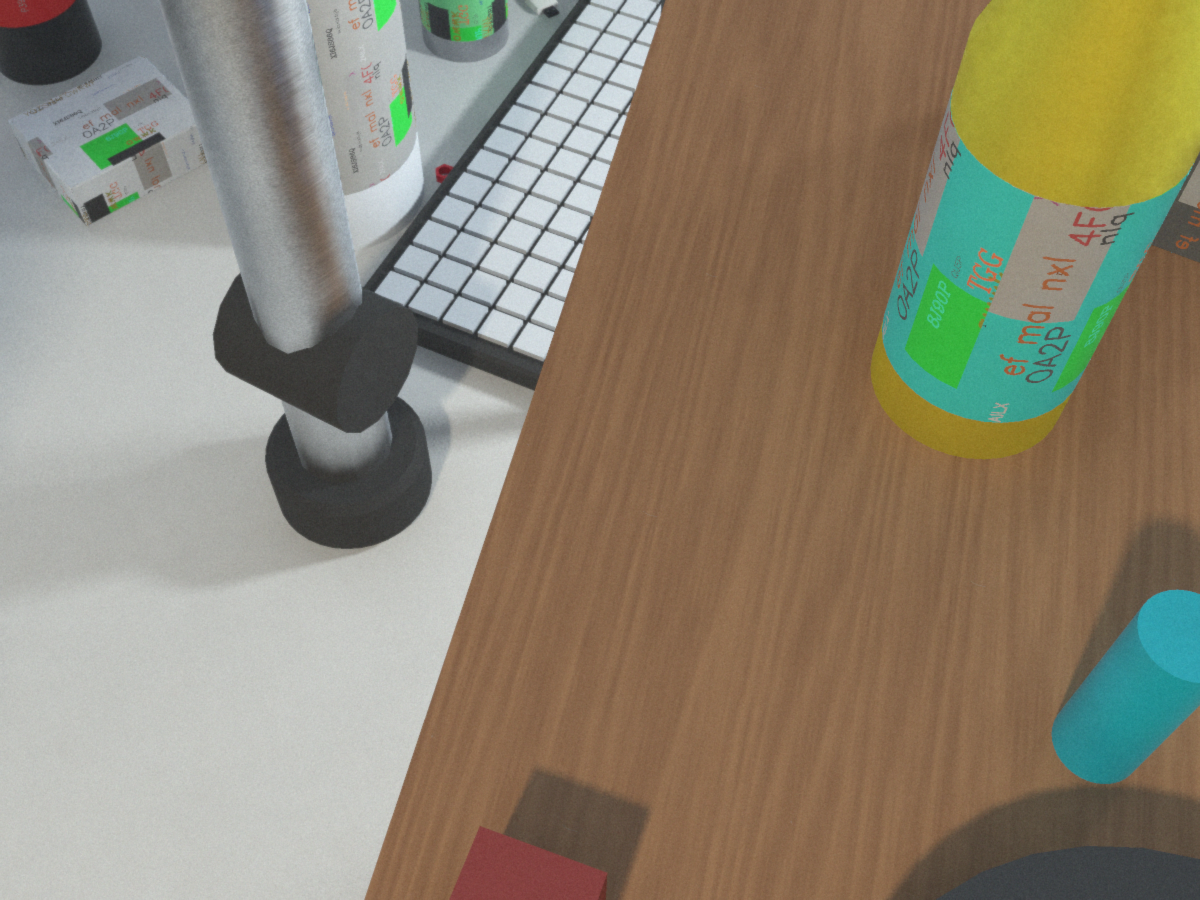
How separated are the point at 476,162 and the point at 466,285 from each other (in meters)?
0.085

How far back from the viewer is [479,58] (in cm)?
75.8

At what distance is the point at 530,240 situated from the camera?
0.659 metres

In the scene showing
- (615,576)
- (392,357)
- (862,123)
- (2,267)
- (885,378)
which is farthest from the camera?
(2,267)

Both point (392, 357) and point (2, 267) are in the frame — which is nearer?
point (392, 357)

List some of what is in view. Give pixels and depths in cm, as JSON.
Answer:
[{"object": "cylinder", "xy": [1134, 692], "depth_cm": 23.2}]

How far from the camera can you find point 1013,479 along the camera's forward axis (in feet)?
0.993

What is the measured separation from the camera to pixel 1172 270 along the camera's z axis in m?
0.339

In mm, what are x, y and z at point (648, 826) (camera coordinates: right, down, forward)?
(9, 74, 256)

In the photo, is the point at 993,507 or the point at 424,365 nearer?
the point at 993,507

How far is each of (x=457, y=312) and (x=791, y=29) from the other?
0.279 metres

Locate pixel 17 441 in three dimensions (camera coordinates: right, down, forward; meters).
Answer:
(-0.270, -0.004, 0.608)

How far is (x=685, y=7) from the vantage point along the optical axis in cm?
39.6

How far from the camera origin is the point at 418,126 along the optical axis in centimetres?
72.9

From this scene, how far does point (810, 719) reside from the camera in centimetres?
26.9

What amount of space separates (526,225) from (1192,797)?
0.470 m

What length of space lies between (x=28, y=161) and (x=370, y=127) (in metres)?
0.221

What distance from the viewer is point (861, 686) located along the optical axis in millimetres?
273
